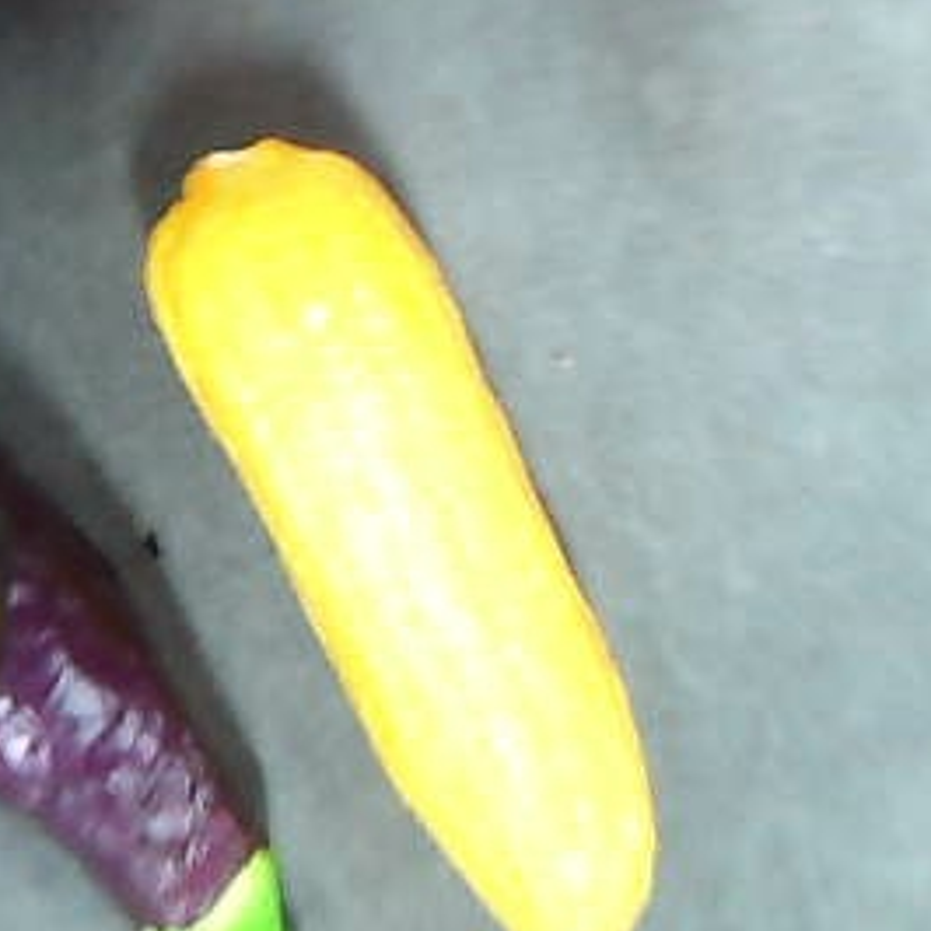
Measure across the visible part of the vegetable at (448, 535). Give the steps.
Actual size ≈ 3.7 cm
Endpoints: (307, 607), (532, 494)
Apparent size = √((532 − 307)² + (607 − 494)²) = 252 px
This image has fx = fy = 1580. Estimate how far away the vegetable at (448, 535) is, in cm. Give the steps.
Distance = focal length × actual size ÷ apparent size = 1580 × 3.7 ÷ 252 = 23.2 cm
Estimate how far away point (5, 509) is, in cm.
22.3
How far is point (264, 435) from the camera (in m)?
0.23
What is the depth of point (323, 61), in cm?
27.3
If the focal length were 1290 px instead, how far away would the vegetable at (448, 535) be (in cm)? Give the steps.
Distance = focal length × actual size ÷ apparent size = 1290 × 3.7 ÷ 252 = 18.9 cm
